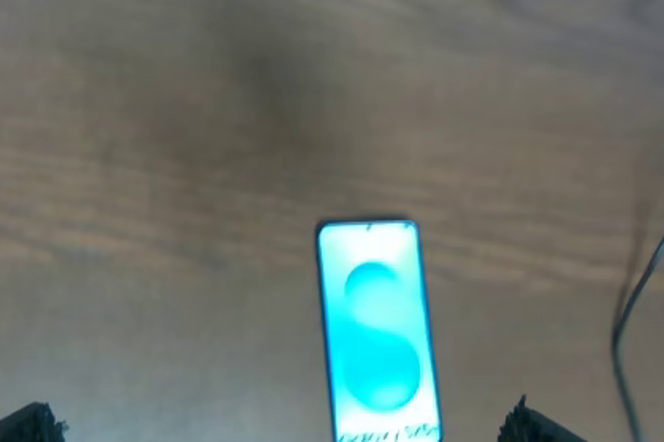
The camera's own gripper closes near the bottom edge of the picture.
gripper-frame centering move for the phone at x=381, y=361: right: 65 mm, down: 146 mm
